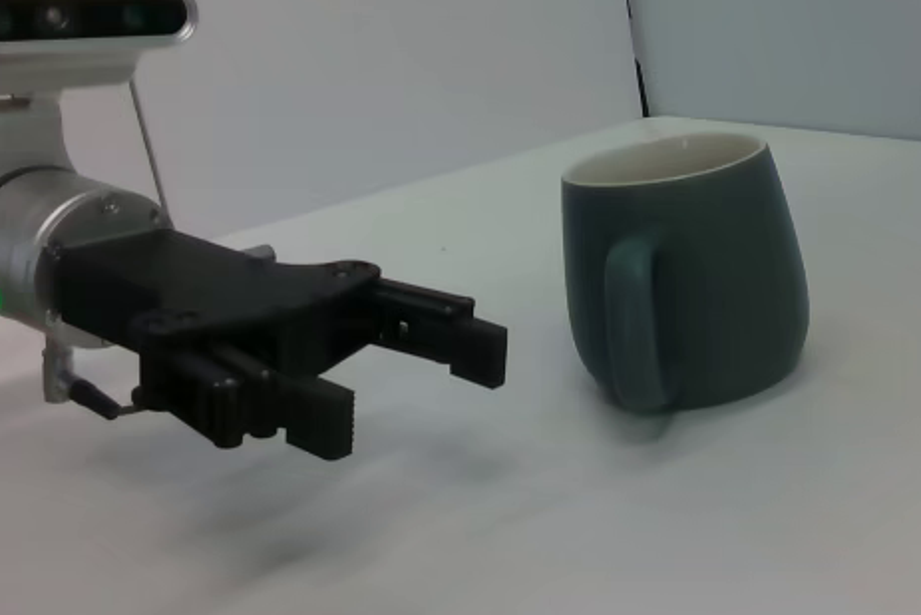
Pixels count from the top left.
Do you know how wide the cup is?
9.1 centimetres.
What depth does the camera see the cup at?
43.8 centimetres.
